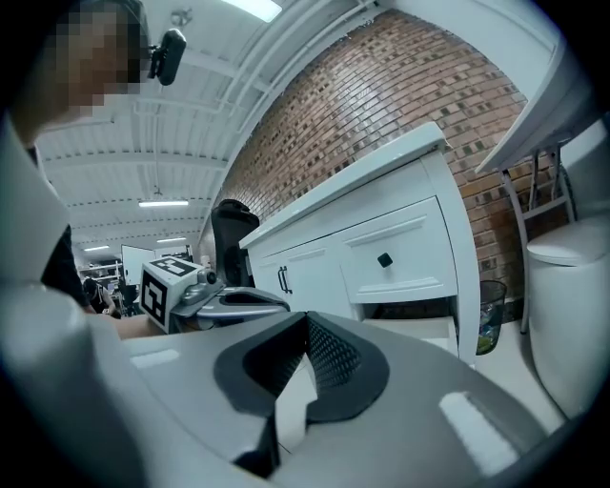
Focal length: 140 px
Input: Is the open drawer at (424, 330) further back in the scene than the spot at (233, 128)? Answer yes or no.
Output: no
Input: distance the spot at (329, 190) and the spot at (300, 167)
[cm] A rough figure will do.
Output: 88 cm
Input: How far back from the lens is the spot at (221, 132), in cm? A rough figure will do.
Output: 187 cm
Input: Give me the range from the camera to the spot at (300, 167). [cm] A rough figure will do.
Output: 111 cm
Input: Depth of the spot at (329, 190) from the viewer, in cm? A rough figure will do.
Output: 38 cm
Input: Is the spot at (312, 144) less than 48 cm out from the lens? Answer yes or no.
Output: no
